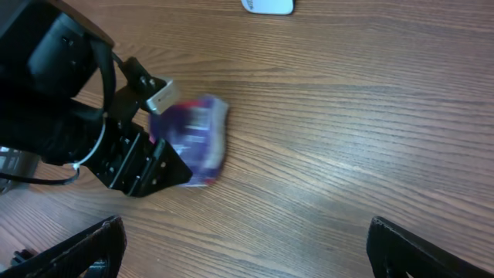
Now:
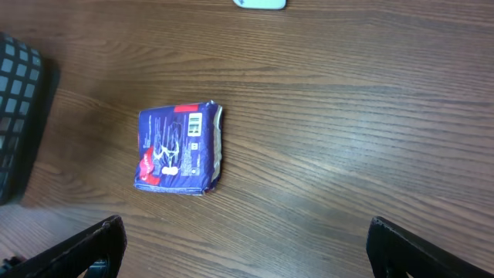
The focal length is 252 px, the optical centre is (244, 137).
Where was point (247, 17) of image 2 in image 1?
[256, 21]
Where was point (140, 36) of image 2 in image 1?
[153, 39]
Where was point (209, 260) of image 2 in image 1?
[217, 251]
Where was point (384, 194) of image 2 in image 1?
[386, 187]
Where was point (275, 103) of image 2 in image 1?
[282, 102]
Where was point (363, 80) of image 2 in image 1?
[365, 81]
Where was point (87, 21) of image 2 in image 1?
[102, 24]
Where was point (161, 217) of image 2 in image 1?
[171, 210]
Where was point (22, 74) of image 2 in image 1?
hidden
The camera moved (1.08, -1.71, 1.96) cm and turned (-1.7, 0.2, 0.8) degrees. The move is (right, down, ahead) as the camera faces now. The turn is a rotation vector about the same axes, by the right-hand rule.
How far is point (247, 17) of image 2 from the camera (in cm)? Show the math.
Match in image 1: (256, 21)
Lens distortion: small
Corrected for the turn = (256, 21) rotated by (1.7, -0.2, -0.8) degrees = (254, 12)
Parallax in x = 254 - 247 = 7 px, too small to triangulate
Depth ≈ 40.7 cm
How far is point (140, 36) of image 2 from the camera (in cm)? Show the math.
Match in image 1: (153, 39)
Lens distortion: small
Corrected for the turn = (153, 39) rotated by (1.7, -0.2, -0.8) degrees = (149, 31)
Parallax in x = 149 - 140 = 9 px, too small to triangulate
Depth ≈ 48.3 cm
